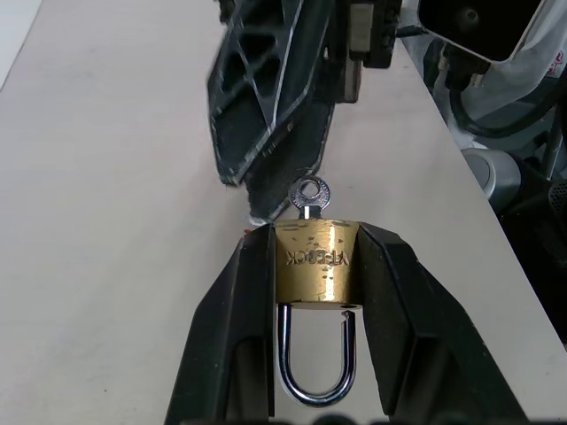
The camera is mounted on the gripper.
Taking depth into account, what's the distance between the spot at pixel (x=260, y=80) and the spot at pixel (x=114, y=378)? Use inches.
6.6
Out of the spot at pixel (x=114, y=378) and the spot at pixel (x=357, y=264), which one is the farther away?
spot at pixel (x=114, y=378)
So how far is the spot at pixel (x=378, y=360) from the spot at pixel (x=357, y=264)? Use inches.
1.0
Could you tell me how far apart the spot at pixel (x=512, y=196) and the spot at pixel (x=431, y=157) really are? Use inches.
7.6
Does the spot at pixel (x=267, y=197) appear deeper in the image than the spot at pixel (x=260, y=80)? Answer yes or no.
yes
